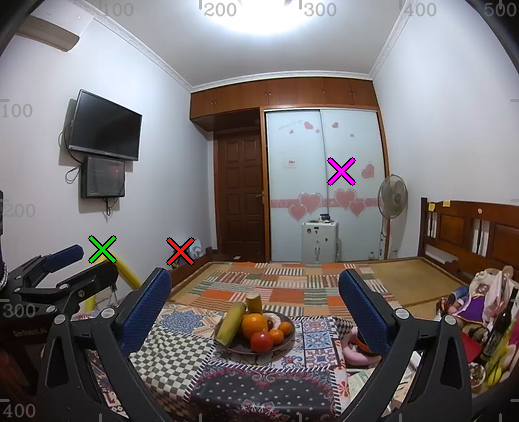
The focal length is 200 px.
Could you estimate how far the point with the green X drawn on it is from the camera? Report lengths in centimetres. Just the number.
117

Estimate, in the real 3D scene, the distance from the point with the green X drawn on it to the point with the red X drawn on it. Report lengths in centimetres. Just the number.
99

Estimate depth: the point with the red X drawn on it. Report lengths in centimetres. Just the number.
209

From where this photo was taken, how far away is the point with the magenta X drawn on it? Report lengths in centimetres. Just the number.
215

